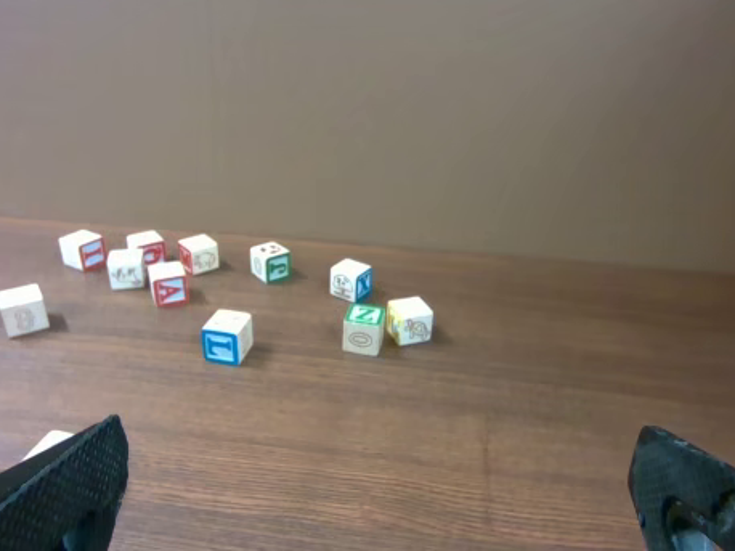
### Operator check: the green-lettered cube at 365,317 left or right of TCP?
left

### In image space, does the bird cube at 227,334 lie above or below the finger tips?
above

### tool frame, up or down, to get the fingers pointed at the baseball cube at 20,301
down

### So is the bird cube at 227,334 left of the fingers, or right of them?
left

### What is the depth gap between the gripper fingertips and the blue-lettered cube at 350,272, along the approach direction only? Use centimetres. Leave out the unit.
38.5

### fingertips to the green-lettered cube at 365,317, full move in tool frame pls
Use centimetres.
left: 1.5, down: 15.2, forward: 30.3

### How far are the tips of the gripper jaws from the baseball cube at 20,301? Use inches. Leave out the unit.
17.4

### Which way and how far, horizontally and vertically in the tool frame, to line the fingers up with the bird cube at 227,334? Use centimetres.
left: 12.1, down: 14.9

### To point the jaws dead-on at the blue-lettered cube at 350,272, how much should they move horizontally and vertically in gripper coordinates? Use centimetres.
left: 3.1, down: 15.0

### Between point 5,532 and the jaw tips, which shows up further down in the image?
point 5,532

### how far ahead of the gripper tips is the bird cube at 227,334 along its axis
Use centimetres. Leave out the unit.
27.1

